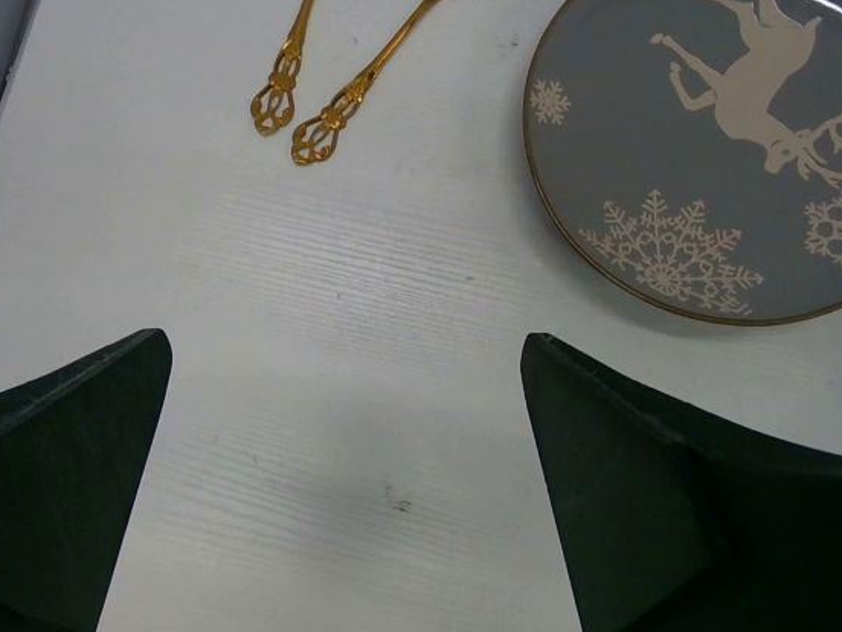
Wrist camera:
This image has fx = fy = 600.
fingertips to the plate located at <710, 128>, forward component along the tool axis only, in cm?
20.0 cm
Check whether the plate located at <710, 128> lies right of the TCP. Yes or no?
yes
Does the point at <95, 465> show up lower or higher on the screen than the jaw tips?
lower
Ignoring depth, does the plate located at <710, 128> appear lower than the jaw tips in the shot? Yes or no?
no
